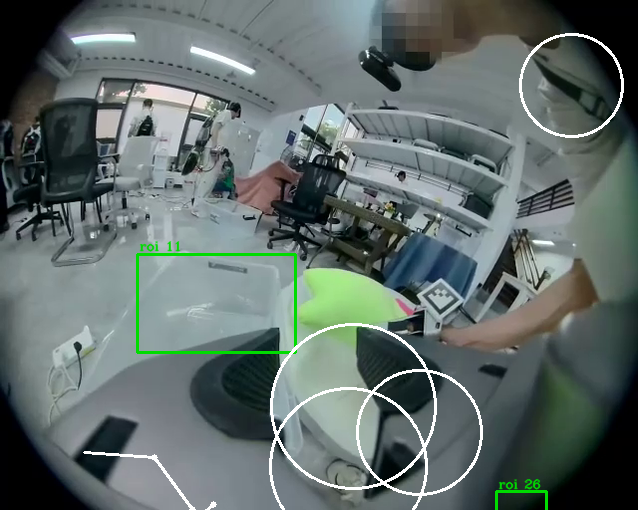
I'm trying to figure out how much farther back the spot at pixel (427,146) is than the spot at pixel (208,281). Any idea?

0.67m

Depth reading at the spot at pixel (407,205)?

1.86m

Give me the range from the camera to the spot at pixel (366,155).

1.97m

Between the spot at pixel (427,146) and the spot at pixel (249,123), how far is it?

4.30m

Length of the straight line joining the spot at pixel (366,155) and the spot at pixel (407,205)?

0.95m

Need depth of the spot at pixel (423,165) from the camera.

1.44m

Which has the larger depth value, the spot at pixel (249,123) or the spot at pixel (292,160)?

the spot at pixel (292,160)

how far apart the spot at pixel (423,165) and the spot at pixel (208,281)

2.28m

